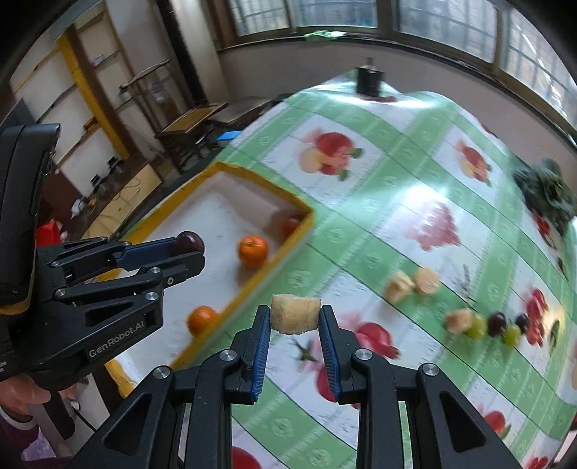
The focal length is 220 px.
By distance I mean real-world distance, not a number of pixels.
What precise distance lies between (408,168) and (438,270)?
16.7 centimetres

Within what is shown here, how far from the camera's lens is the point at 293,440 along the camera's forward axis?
0.156 meters

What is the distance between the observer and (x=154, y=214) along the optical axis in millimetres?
268

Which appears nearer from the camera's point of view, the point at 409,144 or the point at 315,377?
the point at 315,377

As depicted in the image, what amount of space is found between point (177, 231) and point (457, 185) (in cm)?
43.5

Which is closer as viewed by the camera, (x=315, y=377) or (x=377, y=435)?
(x=377, y=435)

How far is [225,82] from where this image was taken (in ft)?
4.513

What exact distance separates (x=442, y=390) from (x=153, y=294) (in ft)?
0.427

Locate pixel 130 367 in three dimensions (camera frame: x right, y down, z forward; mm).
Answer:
(-201, 140, 200)

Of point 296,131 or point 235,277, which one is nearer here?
point 235,277

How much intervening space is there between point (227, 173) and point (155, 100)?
4.956ft

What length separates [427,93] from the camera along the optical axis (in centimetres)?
32.8

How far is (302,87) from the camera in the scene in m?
1.169

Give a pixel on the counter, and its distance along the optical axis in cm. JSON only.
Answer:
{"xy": [379, 235], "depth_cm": 25.0}

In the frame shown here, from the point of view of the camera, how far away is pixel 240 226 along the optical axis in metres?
0.279

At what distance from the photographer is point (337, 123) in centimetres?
30.9

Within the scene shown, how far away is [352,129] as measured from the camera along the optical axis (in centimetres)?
30.3

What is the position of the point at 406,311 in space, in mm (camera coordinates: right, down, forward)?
(119, 57, 202)

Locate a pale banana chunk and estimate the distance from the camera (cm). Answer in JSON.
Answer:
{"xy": [295, 318], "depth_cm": 11.0}
